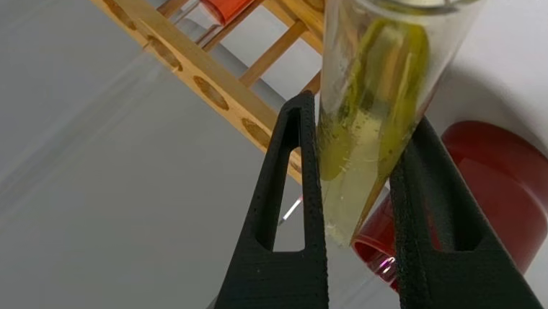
How far does the camera sit from the surface at 109,118?
1) 424 millimetres
2) 100 millimetres
3) 206 millimetres
4) 873 millimetres
=> 1
Estimate how far from the lens the surface at 524,50 is.
1) 183 millimetres
2) 376 millimetres
3) 774 millimetres
4) 1594 millimetres
=> 1
What depth does the camera see the surface at 22,76 at?
1) 783 millimetres
2) 422 millimetres
=> 2
Identify the one closer to the camera: the surface at 321,274 or the surface at 39,81.
1) the surface at 39,81
2) the surface at 321,274
=> 2
Is the surface at 187,164 more remote from the camera than the surface at 542,29?
1) No
2) Yes
=> 2
Quick check: how far is the surface at 109,118 from the surface at 321,274?
1) 551 millimetres
2) 380 millimetres
=> 2
